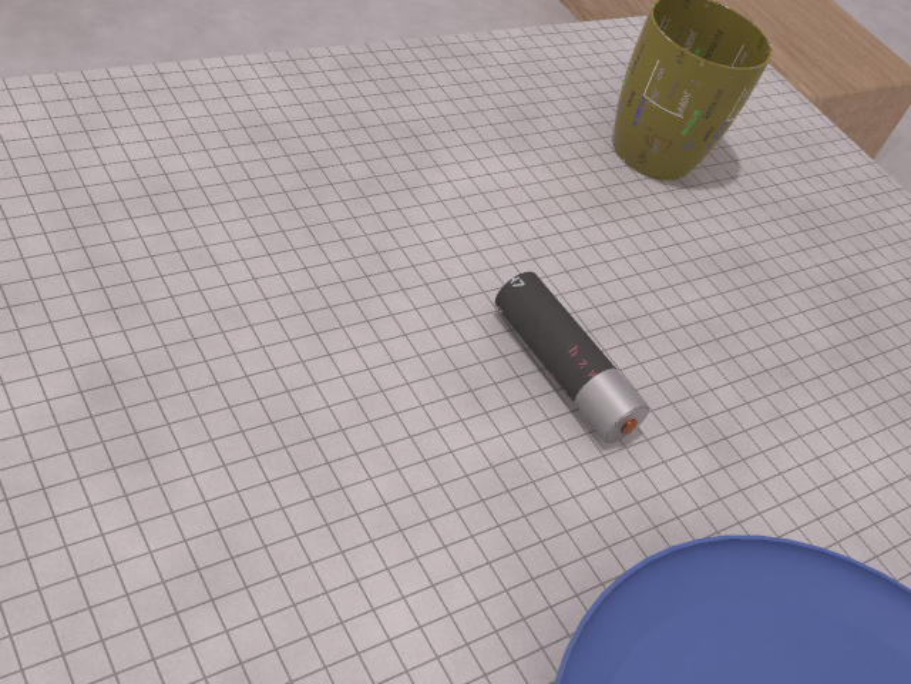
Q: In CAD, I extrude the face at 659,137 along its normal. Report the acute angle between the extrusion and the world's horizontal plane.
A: 9°.
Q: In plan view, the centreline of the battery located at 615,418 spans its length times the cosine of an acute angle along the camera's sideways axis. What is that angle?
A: 56°.
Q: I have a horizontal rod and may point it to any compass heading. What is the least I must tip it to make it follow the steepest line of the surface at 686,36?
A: 88°.
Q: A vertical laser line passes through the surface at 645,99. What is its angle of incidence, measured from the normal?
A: 85°.
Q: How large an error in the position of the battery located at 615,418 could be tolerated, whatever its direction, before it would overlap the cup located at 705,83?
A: 10 centimeters.
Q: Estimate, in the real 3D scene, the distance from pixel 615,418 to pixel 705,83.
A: 16 centimeters.
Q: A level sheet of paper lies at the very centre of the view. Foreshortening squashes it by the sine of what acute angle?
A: 45°.
